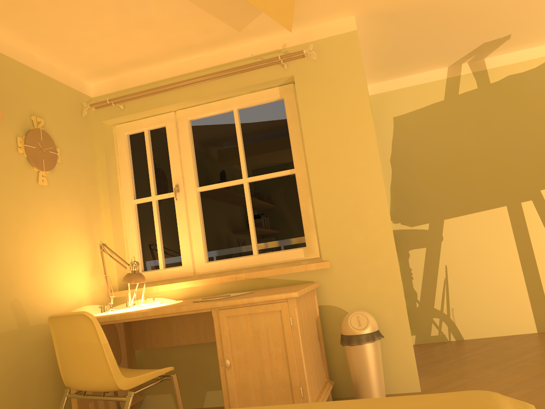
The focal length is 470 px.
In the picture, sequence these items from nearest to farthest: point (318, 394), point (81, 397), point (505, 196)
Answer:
1. point (81, 397)
2. point (318, 394)
3. point (505, 196)

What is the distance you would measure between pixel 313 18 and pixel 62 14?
1509 millimetres

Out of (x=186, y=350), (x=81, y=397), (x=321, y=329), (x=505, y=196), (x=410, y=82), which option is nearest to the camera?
(x=81, y=397)

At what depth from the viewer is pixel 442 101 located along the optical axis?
4270 mm

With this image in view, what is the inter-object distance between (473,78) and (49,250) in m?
3.71

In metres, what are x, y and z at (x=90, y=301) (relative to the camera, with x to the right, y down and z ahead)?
(-1.21, 0.65, 3.14)

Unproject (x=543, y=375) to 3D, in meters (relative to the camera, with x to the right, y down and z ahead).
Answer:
(1.59, 1.01, 2.78)

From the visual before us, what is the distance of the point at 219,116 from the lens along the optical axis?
3458 millimetres

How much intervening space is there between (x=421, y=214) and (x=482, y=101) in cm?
113

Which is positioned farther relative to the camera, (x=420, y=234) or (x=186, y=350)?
(x=420, y=234)

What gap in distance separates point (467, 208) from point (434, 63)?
130cm

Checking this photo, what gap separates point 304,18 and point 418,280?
2.45m

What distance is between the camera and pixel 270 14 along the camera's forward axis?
247 centimetres

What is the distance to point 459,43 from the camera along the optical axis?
12.5 ft

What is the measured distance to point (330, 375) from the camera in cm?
295

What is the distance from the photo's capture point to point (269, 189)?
10.9 feet

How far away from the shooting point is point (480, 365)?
10.5ft

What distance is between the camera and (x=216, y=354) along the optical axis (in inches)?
124

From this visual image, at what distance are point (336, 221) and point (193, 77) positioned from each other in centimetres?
144

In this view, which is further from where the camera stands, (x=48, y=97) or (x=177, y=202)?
(x=177, y=202)

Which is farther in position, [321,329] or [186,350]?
[186,350]

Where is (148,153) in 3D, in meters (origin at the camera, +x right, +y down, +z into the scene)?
(-0.94, -0.38, 3.56)

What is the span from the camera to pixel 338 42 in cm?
312
